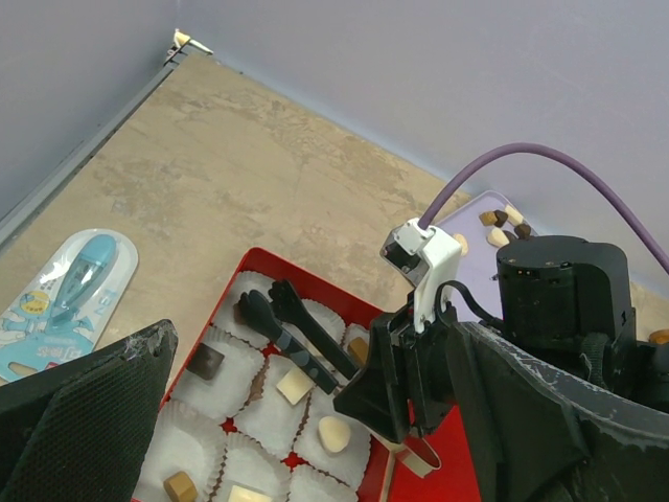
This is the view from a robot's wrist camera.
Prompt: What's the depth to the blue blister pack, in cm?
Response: 40.6 centimetres.

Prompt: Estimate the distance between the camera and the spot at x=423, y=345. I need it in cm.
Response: 32.1 centimetres.

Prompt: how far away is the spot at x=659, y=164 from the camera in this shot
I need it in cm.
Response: 66.9 centimetres.

